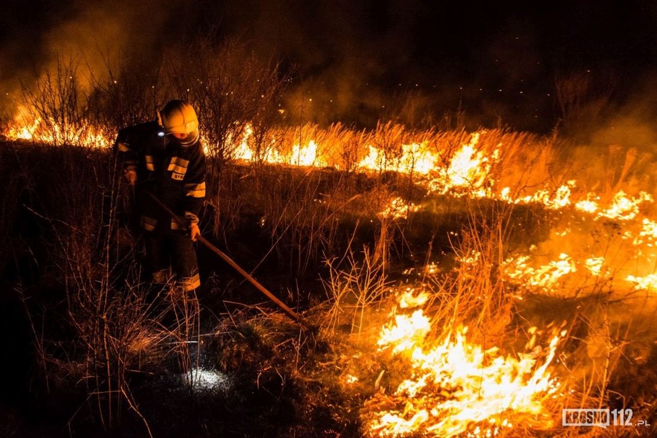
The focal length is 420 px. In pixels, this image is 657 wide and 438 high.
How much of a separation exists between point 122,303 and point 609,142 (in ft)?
42.0

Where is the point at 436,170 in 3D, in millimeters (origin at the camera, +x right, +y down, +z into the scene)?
(1983, -883, 7742)

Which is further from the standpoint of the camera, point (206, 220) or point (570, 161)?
point (570, 161)

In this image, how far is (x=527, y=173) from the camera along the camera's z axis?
267 inches

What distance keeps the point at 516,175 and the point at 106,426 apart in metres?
6.63

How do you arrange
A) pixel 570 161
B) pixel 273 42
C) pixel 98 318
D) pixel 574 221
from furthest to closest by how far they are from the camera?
pixel 273 42, pixel 570 161, pixel 574 221, pixel 98 318

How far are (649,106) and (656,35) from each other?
18.9 ft

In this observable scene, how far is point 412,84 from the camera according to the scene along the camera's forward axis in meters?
23.0

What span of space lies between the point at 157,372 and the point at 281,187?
3615mm

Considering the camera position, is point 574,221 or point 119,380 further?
point 574,221

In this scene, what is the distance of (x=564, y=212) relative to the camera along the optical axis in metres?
5.65

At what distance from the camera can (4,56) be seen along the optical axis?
50.3 feet

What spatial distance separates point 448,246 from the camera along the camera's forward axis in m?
5.45

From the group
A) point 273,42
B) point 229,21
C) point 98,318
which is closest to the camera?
point 98,318

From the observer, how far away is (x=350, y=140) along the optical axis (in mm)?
6973

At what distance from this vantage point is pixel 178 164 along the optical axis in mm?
3787

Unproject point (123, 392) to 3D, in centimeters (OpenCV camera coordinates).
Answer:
(-122, 103, 251)

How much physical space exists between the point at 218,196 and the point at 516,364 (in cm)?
407

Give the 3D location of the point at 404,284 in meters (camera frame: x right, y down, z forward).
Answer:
(0.81, 0.71, 4.52)

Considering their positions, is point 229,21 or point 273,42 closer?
point 229,21

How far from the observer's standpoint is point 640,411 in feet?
9.66

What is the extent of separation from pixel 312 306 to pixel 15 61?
1652cm

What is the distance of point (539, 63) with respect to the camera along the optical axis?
20.5 meters
